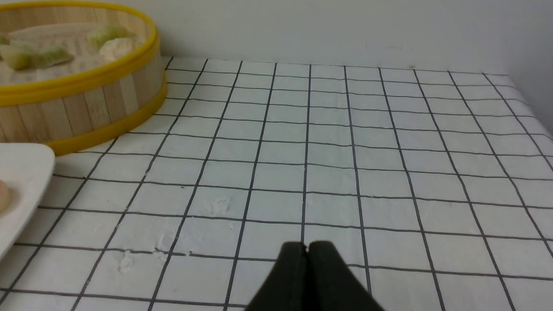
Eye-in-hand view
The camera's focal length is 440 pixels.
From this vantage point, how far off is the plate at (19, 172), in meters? about 0.376m
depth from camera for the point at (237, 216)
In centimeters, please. about 34.9cm
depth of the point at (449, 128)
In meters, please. about 0.473m
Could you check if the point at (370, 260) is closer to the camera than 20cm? nope
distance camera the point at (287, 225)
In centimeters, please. about 34.0cm
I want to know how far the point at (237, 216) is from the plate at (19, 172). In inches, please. about 7.4in
